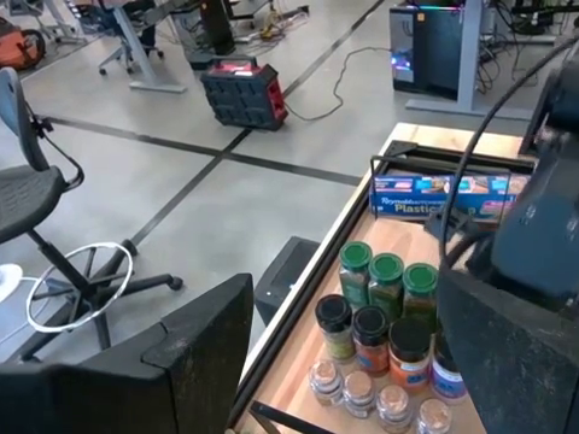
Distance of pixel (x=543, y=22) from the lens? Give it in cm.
Measured from the camera, pixel (x=543, y=22) is 256.7 centimetres away.
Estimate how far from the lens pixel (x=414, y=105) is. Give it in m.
In this image, the depth of pixel (x=414, y=105) is roughly 2.496 metres.
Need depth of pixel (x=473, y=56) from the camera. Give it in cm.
Pixel (x=473, y=56) has a depth from the camera of 209.0 centimetres.
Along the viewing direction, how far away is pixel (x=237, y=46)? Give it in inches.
Pixel (x=237, y=46) lies at roughly 157.2 inches from the camera.
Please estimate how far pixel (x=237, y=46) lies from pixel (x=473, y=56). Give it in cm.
Measured in 3D, the distance from pixel (x=237, y=46) to pixel (x=473, y=56) is 259.0 centimetres.
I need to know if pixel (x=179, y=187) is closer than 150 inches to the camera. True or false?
true
